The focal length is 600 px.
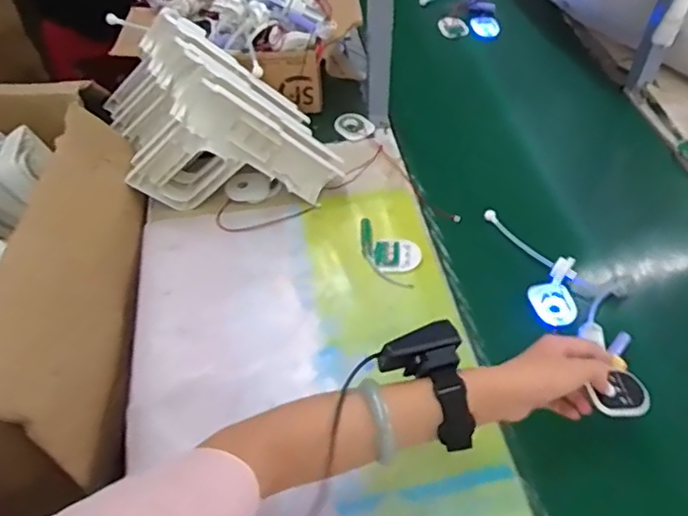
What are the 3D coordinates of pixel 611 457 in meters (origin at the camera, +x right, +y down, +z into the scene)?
(0.328, 0.245, 0.710)

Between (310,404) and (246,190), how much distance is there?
0.428m

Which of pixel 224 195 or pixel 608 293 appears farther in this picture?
pixel 224 195

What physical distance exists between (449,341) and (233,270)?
0.328 metres

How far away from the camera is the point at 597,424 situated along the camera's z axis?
722 mm

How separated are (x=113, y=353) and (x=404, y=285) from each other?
33.0 centimetres

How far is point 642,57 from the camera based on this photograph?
0.933 m

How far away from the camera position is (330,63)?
967mm

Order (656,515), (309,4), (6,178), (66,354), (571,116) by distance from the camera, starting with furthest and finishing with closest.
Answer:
(571,116)
(309,4)
(6,178)
(656,515)
(66,354)

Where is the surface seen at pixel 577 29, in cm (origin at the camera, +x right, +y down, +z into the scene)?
(45.0, -44.1, 112.0)

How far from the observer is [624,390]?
531 millimetres

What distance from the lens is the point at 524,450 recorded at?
74.9cm

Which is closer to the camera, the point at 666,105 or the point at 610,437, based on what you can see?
the point at 610,437

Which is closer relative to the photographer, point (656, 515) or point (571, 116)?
point (656, 515)

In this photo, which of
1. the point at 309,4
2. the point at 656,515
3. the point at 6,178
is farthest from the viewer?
the point at 309,4

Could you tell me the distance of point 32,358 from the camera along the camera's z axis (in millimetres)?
551

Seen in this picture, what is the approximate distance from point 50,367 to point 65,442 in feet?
0.239

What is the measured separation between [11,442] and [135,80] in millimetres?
514

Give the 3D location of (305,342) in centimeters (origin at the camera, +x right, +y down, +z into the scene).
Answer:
(-4.3, 9.5, 67.7)

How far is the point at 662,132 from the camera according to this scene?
926 millimetres

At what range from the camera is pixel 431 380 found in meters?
0.488

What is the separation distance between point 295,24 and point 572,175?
661 mm

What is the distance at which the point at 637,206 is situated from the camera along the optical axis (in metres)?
1.155
